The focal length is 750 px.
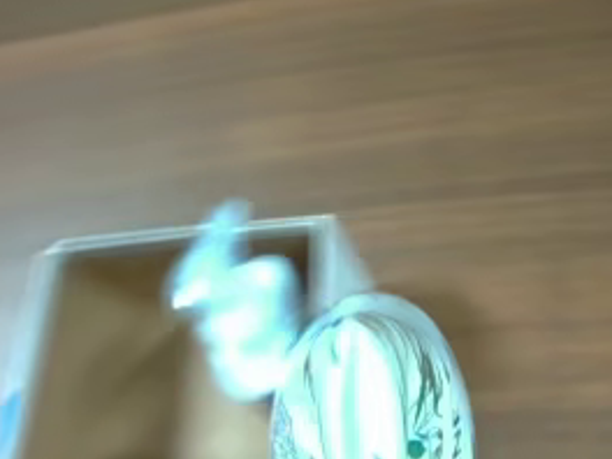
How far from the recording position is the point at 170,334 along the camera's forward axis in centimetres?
55.2

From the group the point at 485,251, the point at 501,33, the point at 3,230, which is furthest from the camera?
the point at 3,230

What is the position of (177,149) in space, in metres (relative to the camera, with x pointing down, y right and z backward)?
(-0.065, -0.103, -0.631)

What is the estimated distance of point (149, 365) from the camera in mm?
547

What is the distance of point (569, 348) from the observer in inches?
17.96

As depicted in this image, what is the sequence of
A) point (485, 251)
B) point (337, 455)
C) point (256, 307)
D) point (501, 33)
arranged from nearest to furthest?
point (337, 455) → point (256, 307) → point (485, 251) → point (501, 33)

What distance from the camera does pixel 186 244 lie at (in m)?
0.47

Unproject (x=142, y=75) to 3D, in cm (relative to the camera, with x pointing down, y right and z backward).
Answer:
(-13.6, -14.1, -68.3)

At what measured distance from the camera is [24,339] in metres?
0.59

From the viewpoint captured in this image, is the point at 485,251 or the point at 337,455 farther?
the point at 485,251

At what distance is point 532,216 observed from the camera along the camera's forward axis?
1.652ft

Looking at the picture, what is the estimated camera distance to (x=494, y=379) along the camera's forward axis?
46.3cm

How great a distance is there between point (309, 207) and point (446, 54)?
0.540ft

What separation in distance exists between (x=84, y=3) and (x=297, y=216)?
0.31 metres

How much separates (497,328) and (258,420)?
168 millimetres

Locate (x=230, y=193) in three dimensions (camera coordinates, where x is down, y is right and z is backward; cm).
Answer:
(-2.8, -5.6, -59.4)

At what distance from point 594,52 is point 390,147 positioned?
0.557ft

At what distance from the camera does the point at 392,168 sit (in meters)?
0.56

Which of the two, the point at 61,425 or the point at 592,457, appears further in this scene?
the point at 61,425

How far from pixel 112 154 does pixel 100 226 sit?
0.224ft

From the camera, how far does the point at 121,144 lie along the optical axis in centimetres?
65.3

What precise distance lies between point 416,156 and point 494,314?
5.45 inches

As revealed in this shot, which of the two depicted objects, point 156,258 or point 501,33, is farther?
point 501,33
